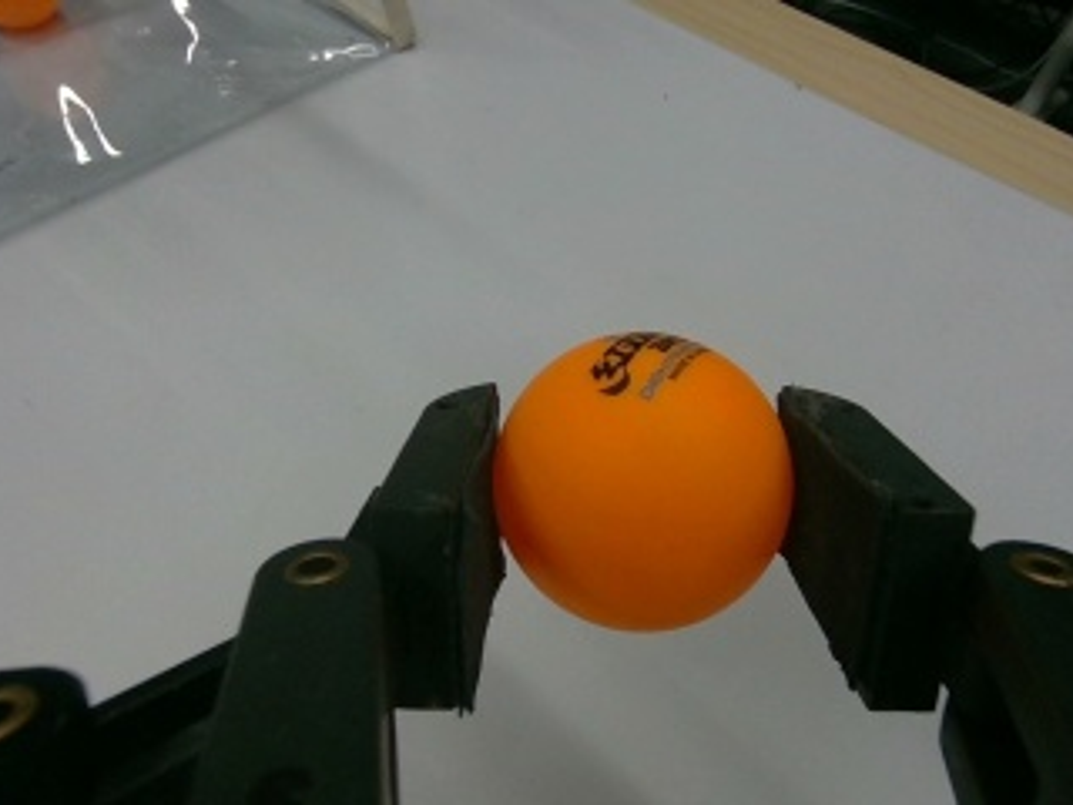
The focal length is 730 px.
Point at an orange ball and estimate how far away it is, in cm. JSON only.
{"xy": [642, 477], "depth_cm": 7.7}
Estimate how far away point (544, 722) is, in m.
0.161
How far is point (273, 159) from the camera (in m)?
0.266
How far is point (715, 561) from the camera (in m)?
0.080
